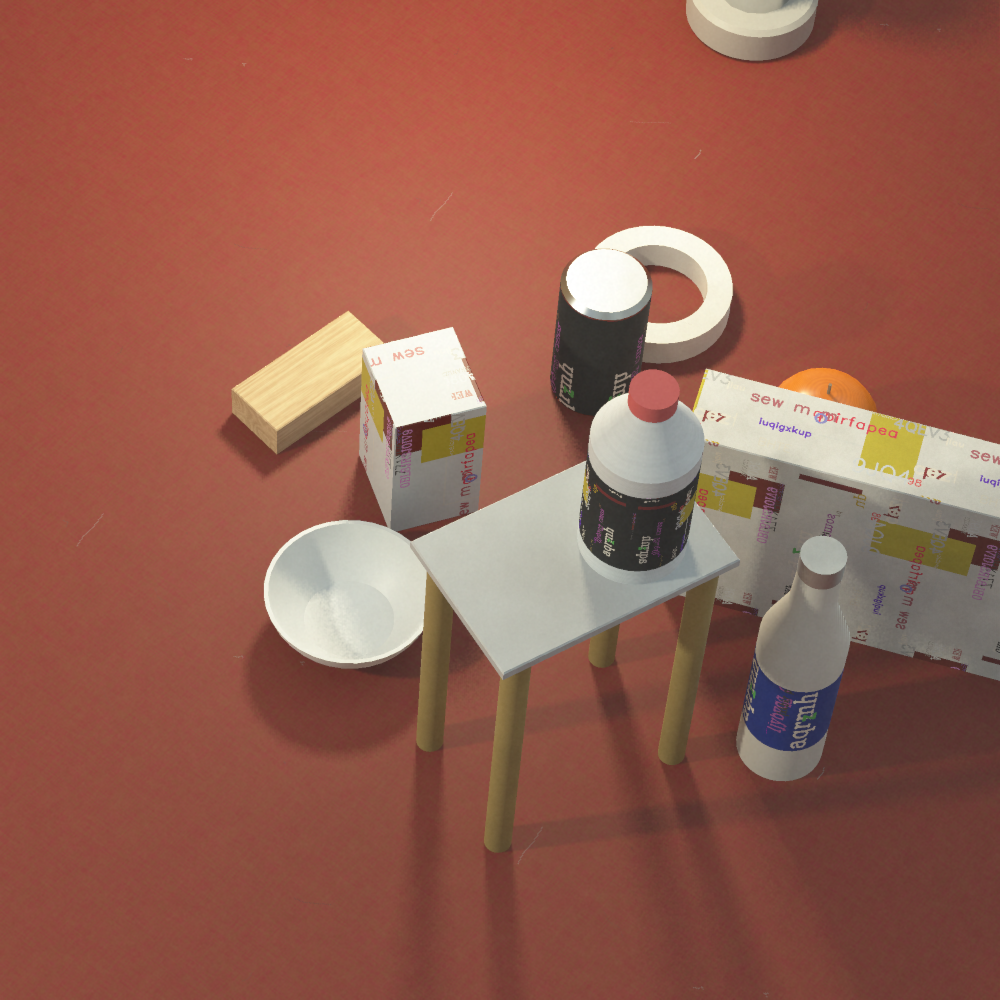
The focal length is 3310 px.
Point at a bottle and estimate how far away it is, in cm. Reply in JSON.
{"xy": [797, 669], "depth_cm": 215.6}
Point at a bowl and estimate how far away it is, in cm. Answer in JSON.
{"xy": [347, 593], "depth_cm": 233.5}
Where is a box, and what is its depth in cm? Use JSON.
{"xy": [421, 429], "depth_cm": 228.0}
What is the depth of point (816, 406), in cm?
222.5
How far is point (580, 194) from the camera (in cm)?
256.6
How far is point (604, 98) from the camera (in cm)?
262.5
